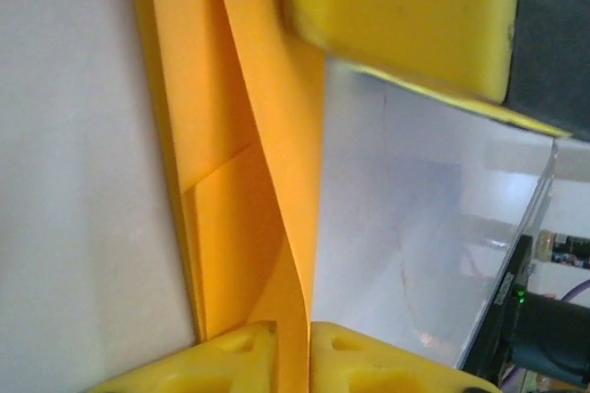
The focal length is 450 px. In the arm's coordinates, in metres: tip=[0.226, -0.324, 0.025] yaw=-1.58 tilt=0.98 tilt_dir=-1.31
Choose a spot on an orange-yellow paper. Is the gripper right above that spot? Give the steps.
Orange-yellow paper: at (234, 81)
Where the gripper would land: (289, 344)
Offset right in the picture ~ -0.005 m
Offset up in the picture ~ 0.054 m
Picture right, in the arm's axes = (cos(yaw), sin(yaw)) = (cos(-1.58), sin(-1.58)) = (-0.009, -1.000)
Picture up, in the arm's axes = (-sin(yaw), cos(yaw)) = (1.000, -0.009)
Move = offset right * picture right + offset up * picture up = -0.005 * (-0.009, -1.000) + 0.054 * (1.000, -0.009) = (0.054, 0.005) m
Goal = tip + move = (0.226, -0.324) + (0.054, 0.005) = (0.280, -0.319) m
Distance to move = sqrt(0.054**2 + 0.005**2) = 0.054 m
Lined up (within 0.02 m)? 0.054 >= 0.02, so no
